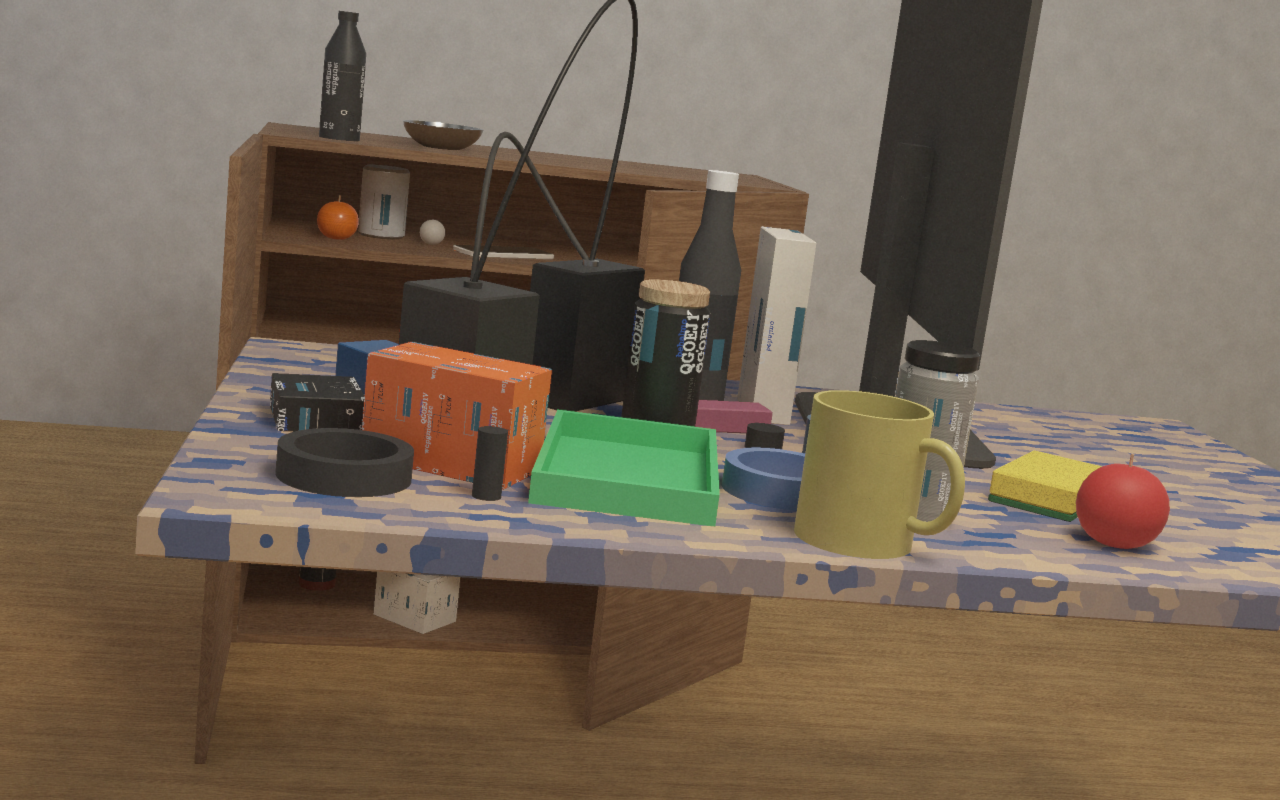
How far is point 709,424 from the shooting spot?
1.368 metres

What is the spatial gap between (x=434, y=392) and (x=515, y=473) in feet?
0.285

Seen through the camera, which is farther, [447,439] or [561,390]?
[561,390]

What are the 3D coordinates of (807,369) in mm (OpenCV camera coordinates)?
(416, -76, 3675)

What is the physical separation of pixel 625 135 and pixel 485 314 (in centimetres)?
230.2

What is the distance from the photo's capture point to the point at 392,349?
1155 mm

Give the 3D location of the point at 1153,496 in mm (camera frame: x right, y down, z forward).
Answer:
(391, 74, 1127)

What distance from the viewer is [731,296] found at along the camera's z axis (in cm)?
144.5

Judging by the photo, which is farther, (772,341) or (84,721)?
(84,721)

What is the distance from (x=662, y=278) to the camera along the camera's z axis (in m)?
2.028

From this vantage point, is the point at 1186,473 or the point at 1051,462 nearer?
the point at 1051,462

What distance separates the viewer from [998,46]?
1.183m

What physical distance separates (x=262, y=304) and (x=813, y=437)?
1.480 meters

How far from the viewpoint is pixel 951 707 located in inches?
93.91

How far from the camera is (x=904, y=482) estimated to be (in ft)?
3.439

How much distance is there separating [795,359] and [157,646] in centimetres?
127.9

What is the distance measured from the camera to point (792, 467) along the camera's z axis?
48.42 inches
